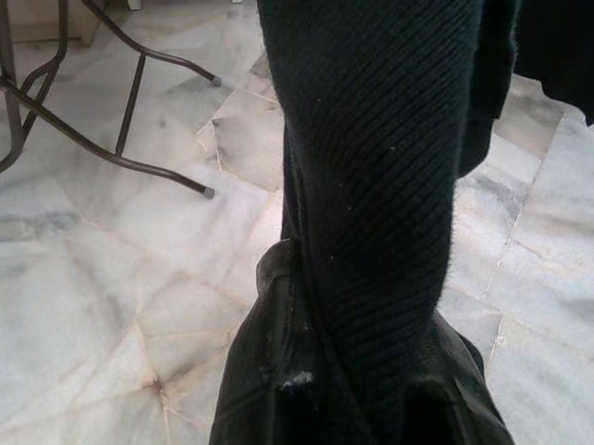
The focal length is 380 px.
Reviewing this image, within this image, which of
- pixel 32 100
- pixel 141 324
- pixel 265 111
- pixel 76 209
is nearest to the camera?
pixel 32 100

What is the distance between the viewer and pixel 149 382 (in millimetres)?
727

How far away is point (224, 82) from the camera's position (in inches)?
47.43

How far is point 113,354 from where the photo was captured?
2.515 feet

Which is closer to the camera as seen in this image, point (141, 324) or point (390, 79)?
point (390, 79)

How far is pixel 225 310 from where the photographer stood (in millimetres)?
804

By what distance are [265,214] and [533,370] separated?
0.65 metres

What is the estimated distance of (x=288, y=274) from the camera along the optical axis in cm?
6.9

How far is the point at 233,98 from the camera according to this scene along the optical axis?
116.1cm

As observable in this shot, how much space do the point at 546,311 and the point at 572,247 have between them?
7.43 inches

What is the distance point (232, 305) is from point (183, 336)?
117 mm

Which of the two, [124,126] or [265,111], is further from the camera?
[265,111]

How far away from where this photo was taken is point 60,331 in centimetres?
79.8

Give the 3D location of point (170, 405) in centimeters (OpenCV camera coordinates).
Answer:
(-24.4, 34.4, 70.4)

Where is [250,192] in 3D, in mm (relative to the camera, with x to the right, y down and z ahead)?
(-127, -78, 960)

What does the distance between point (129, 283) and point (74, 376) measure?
0.21m

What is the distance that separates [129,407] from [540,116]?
51.08 inches

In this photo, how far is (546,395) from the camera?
2.322ft

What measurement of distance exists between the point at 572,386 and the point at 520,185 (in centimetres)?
48.7

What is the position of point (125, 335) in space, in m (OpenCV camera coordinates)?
(-0.364, 0.235, 0.783)

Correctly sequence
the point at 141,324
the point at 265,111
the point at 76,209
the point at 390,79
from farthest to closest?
the point at 265,111 > the point at 76,209 > the point at 141,324 > the point at 390,79

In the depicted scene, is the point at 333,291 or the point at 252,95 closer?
the point at 333,291

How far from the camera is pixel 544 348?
0.76 m
